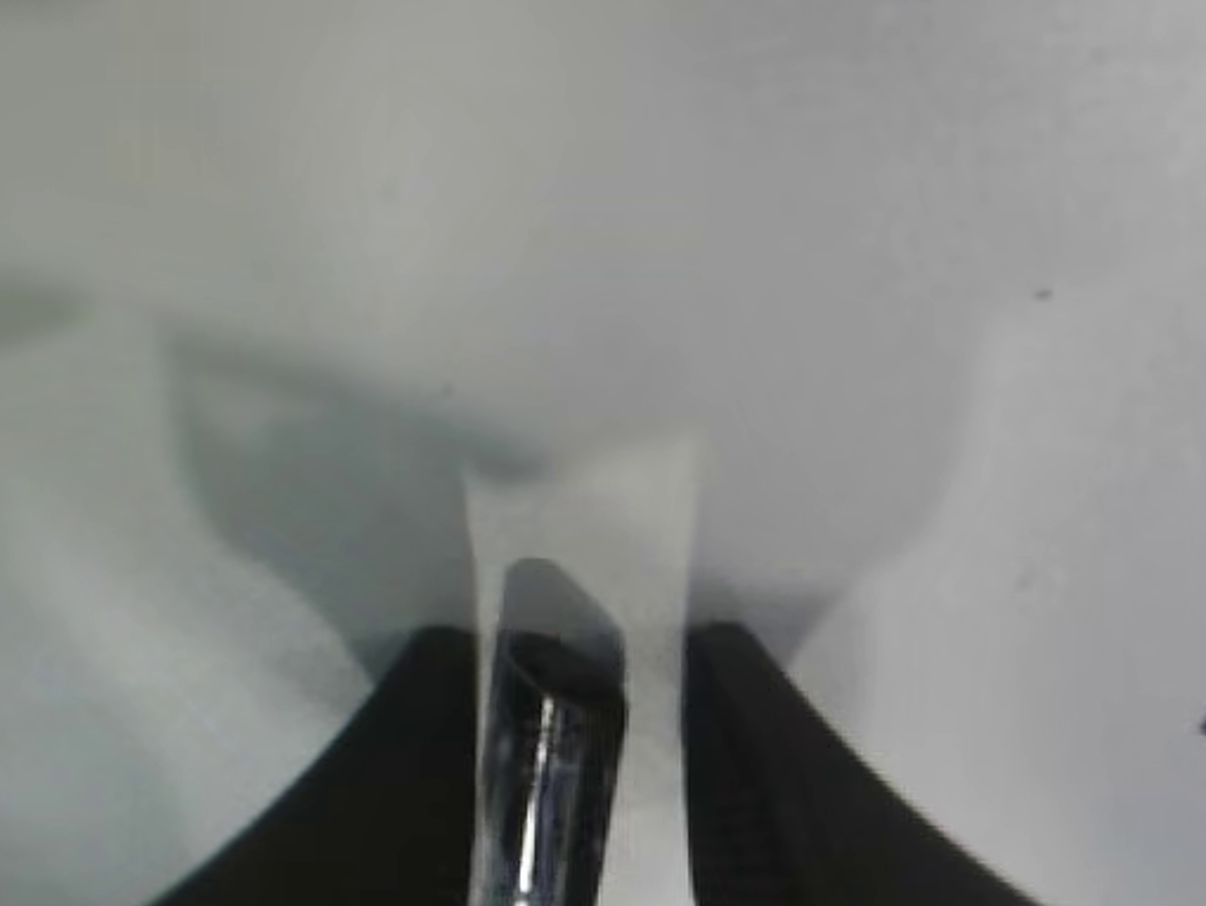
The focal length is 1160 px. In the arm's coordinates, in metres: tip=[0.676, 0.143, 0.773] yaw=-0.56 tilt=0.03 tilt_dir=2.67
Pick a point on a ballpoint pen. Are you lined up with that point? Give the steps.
Ballpoint pen: at (535, 826)
Spot straight below the gripper: (584, 712)
Error right in the image ≈ -0.004 m
Error up in the image ≈ -0.004 m
Image right, in the arm's axes = (cos(yaw), sin(yaw)) = (cos(-0.56), sin(-0.56)) = (0.847, -0.531)
Image up, in the arm's axes = (-sin(yaw), cos(yaw)) = (0.531, 0.847)
Move = error right * image right + error up * image up = -0.004 * (0.847, -0.531) + (-0.004) * (0.531, 0.847) = (-0.006, -0.001) m
Goal = tip + move = (0.676, 0.143) + (-0.006, -0.001) = (0.670, 0.142) m
Length of the move = sqrt((-0.006)^2 + (-0.001)^2) = 0.006 m
Lined up (within 0.02 m)? 0.006 < 0.02, so yes
